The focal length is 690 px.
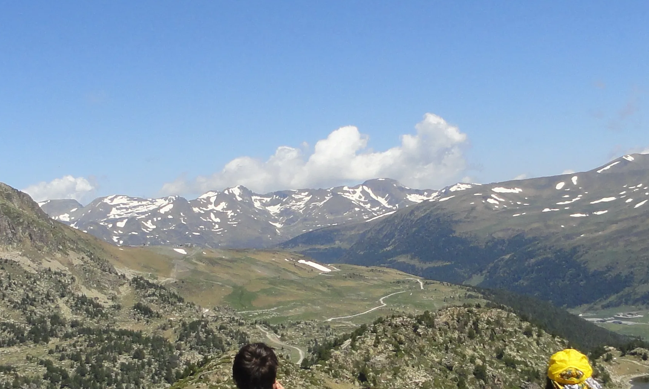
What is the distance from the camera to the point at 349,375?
60.4m

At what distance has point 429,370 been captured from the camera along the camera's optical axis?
67637 millimetres

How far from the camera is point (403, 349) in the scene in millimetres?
68655

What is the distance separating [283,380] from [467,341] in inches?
1300

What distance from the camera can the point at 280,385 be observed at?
1173 centimetres

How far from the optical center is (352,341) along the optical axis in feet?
225

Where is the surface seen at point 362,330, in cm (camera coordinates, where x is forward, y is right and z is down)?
(7301, 420, 1466)

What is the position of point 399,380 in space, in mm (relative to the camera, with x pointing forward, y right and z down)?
(63404, 7169, 17457)

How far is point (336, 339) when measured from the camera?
232 feet

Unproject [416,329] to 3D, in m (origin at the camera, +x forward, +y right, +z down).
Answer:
(74.71, 10.29, 15.07)

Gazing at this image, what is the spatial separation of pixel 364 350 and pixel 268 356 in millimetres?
57461

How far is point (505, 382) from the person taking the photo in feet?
238

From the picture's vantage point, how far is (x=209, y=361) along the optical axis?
5784 centimetres

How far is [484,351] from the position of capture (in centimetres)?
7645
